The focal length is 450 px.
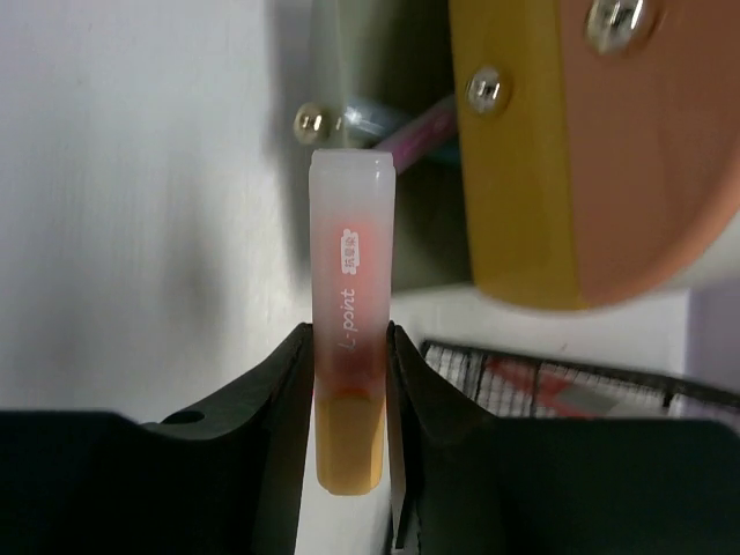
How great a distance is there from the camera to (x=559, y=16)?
18.8 cm

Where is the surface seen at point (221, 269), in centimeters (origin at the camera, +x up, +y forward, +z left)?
(1.0, 31.5, 10.4)

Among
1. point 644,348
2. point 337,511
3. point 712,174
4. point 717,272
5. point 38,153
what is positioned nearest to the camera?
point 712,174

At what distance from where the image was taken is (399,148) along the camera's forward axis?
0.302 meters

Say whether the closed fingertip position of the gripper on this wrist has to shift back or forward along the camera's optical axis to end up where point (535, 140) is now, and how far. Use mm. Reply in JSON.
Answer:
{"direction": "forward", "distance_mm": 58}

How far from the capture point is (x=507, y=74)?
0.717ft

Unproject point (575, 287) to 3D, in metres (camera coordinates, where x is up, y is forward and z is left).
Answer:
(-0.001, 0.203, -0.092)

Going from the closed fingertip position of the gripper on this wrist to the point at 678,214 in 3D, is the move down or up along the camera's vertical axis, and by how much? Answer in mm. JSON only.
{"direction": "up", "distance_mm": 41}

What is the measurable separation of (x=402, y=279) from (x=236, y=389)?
195 mm

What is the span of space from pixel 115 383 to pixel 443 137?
10.80 inches

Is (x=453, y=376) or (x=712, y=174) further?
(x=453, y=376)

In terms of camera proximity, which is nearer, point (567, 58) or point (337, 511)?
point (567, 58)

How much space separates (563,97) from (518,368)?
221 millimetres

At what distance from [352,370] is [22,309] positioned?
0.249 meters

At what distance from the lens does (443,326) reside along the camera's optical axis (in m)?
0.379

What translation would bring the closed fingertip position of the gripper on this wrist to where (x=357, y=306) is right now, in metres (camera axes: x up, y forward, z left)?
(0.010, -0.015, -0.003)

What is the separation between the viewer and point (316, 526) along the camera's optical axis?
34.8cm

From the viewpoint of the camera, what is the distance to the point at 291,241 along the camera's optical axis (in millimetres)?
332

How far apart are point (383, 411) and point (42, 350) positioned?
0.814 ft

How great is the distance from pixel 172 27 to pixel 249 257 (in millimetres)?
160

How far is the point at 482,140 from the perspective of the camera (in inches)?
9.51

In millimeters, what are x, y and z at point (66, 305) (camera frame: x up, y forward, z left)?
(-14, 283, 192)

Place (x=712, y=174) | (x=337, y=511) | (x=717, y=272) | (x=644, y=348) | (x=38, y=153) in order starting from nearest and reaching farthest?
(x=712, y=174) → (x=717, y=272) → (x=38, y=153) → (x=337, y=511) → (x=644, y=348)

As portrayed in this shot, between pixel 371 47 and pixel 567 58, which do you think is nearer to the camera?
pixel 567 58

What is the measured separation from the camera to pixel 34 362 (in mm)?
279

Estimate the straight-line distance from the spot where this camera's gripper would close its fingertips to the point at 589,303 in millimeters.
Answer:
115

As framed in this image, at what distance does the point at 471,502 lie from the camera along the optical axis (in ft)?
0.138
